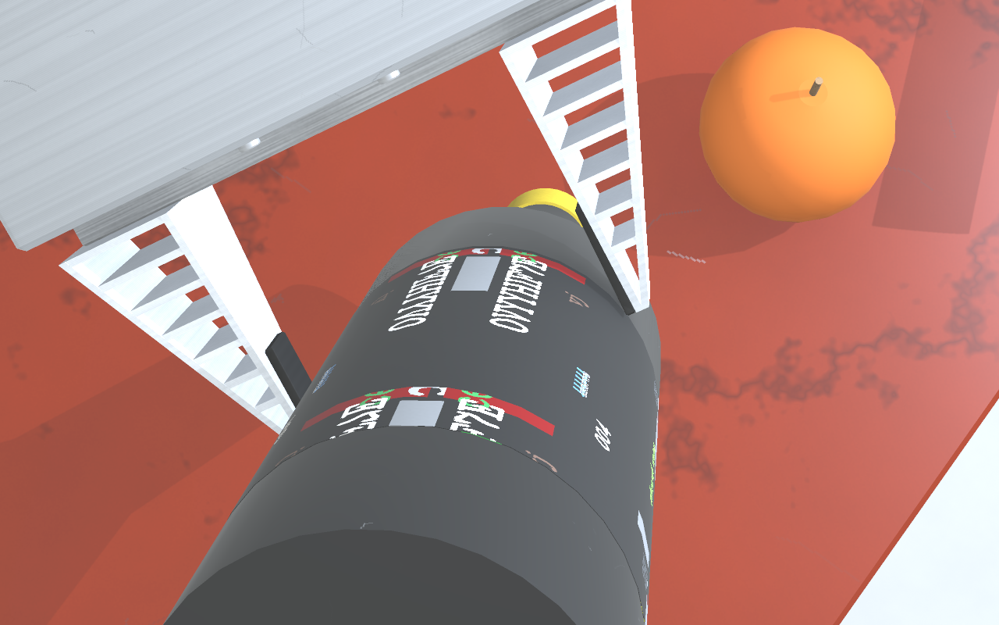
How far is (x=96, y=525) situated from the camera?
1.892ft

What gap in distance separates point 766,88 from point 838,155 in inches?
1.24

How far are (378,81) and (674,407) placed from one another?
0.841ft

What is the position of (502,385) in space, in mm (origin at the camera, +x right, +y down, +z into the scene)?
(0, 13, 304)

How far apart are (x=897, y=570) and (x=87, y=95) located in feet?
3.296

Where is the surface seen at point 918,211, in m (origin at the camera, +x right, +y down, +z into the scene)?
(0.147, -0.035, 0.606)

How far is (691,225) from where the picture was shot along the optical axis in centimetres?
60.4

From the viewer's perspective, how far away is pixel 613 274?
378 mm

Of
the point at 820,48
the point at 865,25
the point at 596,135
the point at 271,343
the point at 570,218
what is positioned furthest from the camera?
the point at 865,25

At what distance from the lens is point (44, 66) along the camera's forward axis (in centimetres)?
36.3

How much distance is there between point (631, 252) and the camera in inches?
23.68

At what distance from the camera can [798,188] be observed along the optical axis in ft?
1.834

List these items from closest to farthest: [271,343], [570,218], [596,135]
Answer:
[596,135] → [271,343] → [570,218]

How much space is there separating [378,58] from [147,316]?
0.084m

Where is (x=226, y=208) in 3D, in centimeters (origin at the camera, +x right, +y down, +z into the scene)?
(-9.5, -3.6, 60.4)

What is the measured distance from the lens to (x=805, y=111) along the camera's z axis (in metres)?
0.551

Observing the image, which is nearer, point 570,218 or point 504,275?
point 504,275

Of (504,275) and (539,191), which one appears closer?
(504,275)

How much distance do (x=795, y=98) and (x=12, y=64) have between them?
0.274 meters

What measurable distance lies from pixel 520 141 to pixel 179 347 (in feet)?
0.804

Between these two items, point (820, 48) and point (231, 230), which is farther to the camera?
point (820, 48)

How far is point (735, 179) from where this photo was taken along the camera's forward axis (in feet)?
1.864

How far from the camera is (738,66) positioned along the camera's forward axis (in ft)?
1.856
